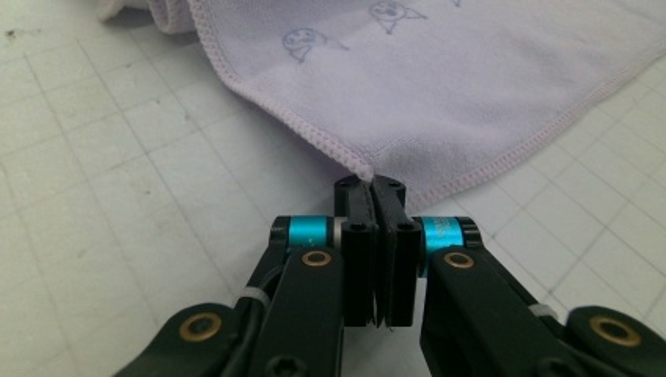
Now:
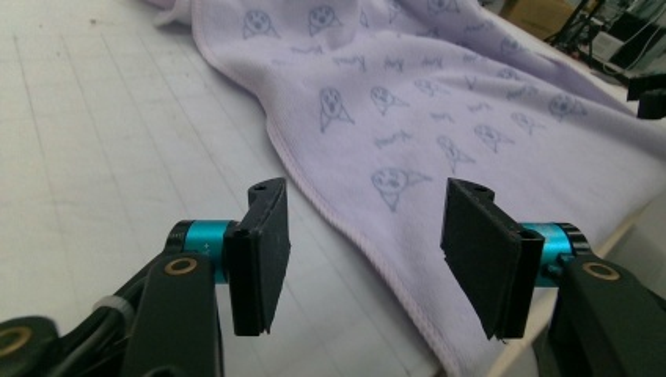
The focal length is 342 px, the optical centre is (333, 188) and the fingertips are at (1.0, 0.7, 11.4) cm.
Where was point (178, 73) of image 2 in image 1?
[144, 101]
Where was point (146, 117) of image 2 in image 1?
[106, 201]
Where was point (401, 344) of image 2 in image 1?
out of view
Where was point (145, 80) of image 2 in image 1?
[97, 129]
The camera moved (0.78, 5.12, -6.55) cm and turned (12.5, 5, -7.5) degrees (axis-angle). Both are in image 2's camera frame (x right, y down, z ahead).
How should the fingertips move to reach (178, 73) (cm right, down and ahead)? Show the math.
Same point in image 1: (144, 101)
Lens distortion: small
Corrected for the turn = (144, 101) rotated by (-12.5, -5, 7.5) degrees = (120, 149)
Parallax in y = 149 − 73 = 76 px
Pixels from centre = 149 − 188 = -39 px
Depth = (focal length × move down − pixels from centre × move ahead) / parallax = (342 × 5.12 − (-39) × (-6.55)) / 76 = (1751.04 − 255.45) / 76 = 1495.59 / 76 = 19.7 cm
Right of the camera = (x − centre x) × depth / focal length = (178 − 333) × 19.7 / 342 = -8.9 cm
Down from the camera = (y − centre y) × depth / focal length = (73 − 188) × 19.7 / 342 = -6.6 cm
From the fingertips = (right, down, depth) − fingertips = (-8.9, -6.6, 19.7) − (1.0, 0.7, 11.4) = (-9.9, -7.3, 8.3) cm
Between the fingers? no
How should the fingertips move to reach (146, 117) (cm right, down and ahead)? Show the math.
Same point in image 1: (106, 201)
Lens distortion: small
Corrected for the turn = (106, 201) rotated by (-12.5, -5, 7.5) degrees = (49, 246)
Parallax in y = 246 − 117 = 129 px
Pixels from centre = 246 − 188 = 58 px
Depth = (focal length × move down − pixels from centre × move ahead) / parallax = (342 × 5.12 − 58 × (-6.55)) / 129 = (1751.04 − (-379.9)) / 129 = 2130.94 / 129 = 16.5 cm
Right of the camera = (x − centre x) × depth / focal length = (146 − 333) × 16.5 / 342 = -9.0 cm
Down from the camera = (y − centre y) × depth / focal length = (117 − 188) × 16.5 / 342 = -3.4 cm
From the fingertips = (right, down, depth) − fingertips = (-9.0, -3.4, 16.5) − (1.0, 0.7, 11.4) = (-10.0, -4.1, 5.1) cm
Between the fingers? no
